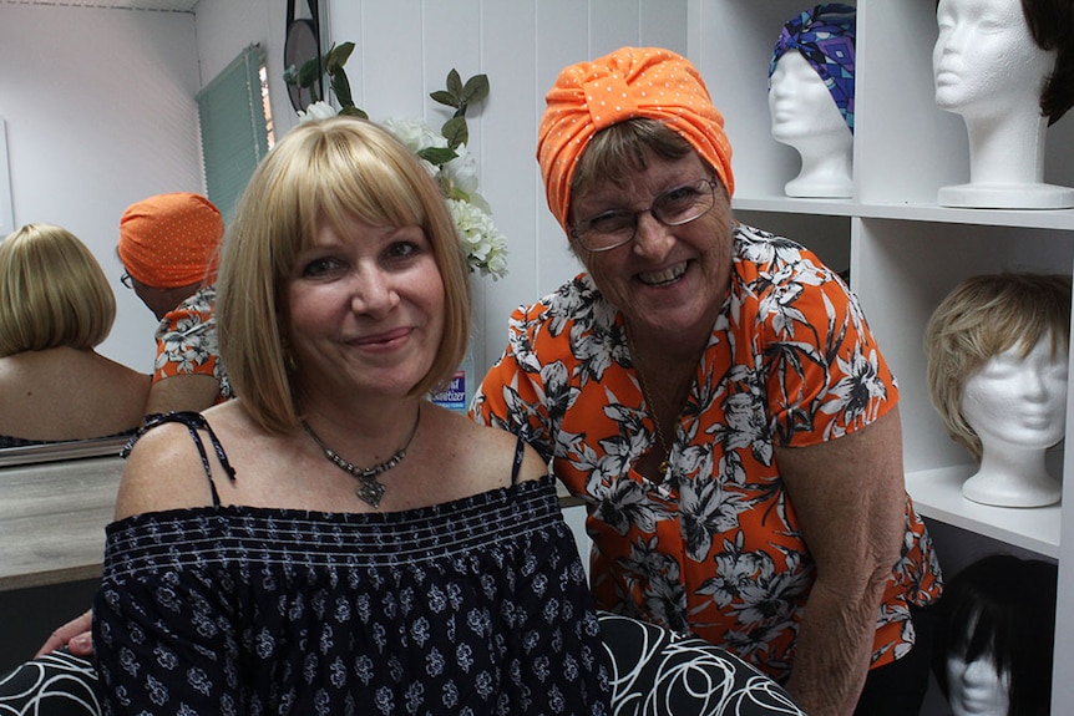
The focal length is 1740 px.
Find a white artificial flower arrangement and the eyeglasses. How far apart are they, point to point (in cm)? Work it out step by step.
White artificial flower arrangement: at (431, 155), depth ~ 210.7 cm
Eyeglasses: at (660, 211), depth ~ 146.6 cm
Difference in the image plane ~ 26.2 cm
Depth difference = 210.7 - 146.6 = 64.1 cm
Distance = sqrt(difference in the image plane**2 + depth difference**2) = sqrt(26.2**2 + 64.1**2) = 69.2 cm
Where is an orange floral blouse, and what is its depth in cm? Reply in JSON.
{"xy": [718, 450], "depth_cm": 155.7}
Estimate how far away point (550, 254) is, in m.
2.373
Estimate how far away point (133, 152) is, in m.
1.936
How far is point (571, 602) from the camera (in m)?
1.494
